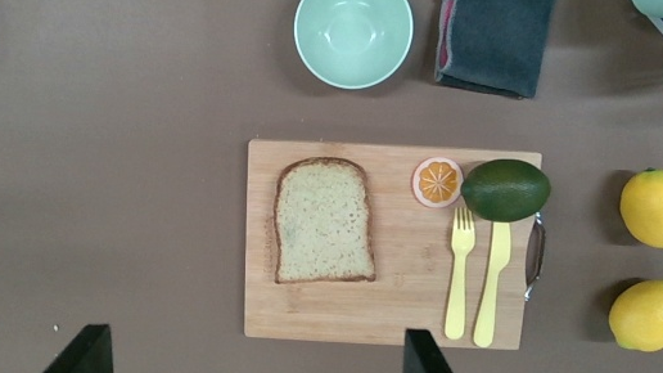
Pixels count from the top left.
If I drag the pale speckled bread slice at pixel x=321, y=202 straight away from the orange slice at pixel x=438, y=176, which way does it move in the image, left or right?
left
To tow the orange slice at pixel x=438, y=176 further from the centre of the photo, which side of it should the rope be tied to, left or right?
right
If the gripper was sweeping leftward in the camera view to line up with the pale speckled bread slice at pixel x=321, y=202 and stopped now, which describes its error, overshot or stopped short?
overshot
